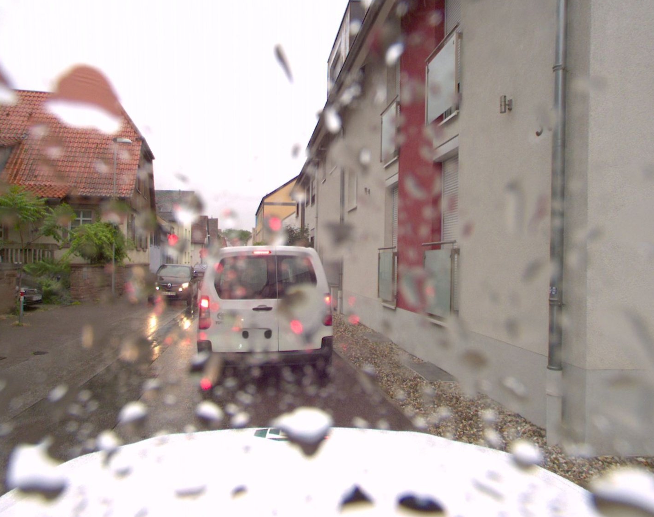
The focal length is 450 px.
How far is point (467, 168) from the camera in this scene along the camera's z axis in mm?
5957

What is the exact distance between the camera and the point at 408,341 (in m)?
8.05

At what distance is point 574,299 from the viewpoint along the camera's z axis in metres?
3.99

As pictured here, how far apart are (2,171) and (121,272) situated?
21.7ft

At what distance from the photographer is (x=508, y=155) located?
5014mm

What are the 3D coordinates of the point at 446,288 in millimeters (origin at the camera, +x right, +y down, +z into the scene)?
(1594, 401, 6260)

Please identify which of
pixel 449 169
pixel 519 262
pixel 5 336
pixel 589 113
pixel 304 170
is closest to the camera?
pixel 589 113

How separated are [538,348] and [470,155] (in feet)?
8.45

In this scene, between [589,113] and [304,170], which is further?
[304,170]

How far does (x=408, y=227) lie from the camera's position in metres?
8.11

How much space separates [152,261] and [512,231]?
97.3 ft

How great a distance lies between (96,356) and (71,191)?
43.5 ft

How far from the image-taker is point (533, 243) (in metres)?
4.55

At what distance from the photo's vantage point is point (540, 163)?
447 cm

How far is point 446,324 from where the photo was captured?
6390 mm

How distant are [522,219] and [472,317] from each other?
1.52 m

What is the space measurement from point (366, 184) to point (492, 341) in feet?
21.7

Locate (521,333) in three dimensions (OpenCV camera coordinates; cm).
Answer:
(194, 74, 472)

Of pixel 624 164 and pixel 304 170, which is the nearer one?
pixel 624 164

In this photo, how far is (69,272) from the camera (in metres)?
15.9

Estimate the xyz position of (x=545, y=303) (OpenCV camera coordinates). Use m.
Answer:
(1.94, 0.40, 4.24)

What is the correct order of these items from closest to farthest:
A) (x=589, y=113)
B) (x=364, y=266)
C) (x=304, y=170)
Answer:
1. (x=589, y=113)
2. (x=364, y=266)
3. (x=304, y=170)

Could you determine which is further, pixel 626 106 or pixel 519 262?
pixel 519 262
